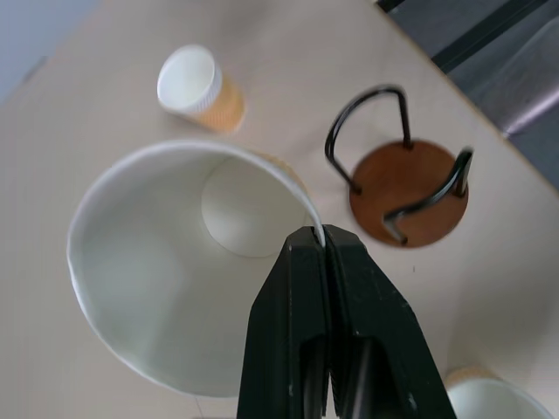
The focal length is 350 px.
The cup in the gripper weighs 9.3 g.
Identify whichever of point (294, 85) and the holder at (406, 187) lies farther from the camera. Point (294, 85)
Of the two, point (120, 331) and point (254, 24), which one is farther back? Point (254, 24)
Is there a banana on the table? No, there is no banana in view.
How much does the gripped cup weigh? 9.3 g
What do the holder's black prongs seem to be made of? They seem to be made of metal.
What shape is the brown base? Round, like a disc.
